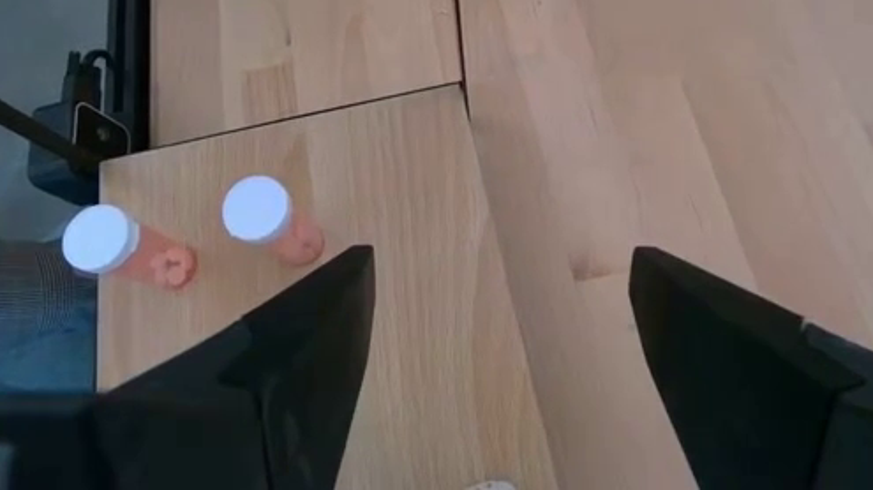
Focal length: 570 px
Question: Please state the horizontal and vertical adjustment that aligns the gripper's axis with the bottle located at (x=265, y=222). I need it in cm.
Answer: The sideways and vertical offset from the gripper's axis to the bottle located at (x=265, y=222) is 8.6 cm left and 4.0 cm down.

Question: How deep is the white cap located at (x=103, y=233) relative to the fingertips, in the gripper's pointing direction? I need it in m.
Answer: 0.104 m ahead.

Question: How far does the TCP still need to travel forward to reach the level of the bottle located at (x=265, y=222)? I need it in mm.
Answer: Close to 104 mm.

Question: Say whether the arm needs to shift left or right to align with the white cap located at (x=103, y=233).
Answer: Left, no doubt.

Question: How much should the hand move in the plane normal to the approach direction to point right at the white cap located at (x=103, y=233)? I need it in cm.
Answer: The gripper should go 15.1 cm left and 4.5 cm down.

